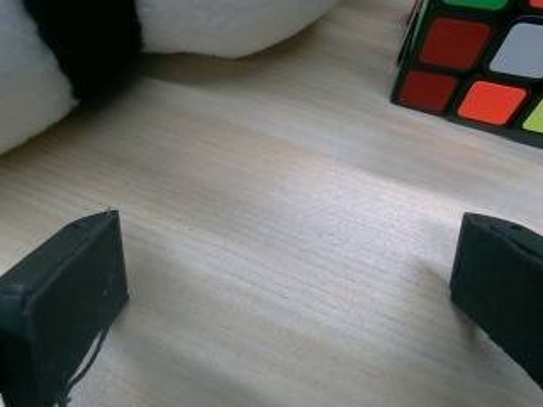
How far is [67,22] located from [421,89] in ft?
0.34

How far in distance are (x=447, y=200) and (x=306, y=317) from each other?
0.06 metres

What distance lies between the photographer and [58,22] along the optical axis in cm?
7.7

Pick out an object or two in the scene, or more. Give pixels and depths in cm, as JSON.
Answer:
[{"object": "cube", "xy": [518, 65], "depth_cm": 10.3}]

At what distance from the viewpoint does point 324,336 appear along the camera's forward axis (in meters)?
0.09

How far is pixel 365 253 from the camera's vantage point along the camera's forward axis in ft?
0.34

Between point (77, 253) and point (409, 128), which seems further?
point (409, 128)

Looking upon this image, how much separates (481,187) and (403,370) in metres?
0.06

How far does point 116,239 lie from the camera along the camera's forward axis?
0.08 meters

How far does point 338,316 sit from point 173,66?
10.5cm

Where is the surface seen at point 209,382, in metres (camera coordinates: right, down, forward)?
(-0.015, 0.043, 0.088)

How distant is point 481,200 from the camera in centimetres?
11.4

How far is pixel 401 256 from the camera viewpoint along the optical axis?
10.5 cm

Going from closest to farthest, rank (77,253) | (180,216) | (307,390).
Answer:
(77,253), (307,390), (180,216)

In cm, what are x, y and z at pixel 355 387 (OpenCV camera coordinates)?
(2.0, 4.4, 8.9)

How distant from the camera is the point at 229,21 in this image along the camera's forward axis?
0.10 meters

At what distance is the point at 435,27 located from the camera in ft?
0.33

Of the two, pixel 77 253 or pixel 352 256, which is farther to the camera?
pixel 352 256
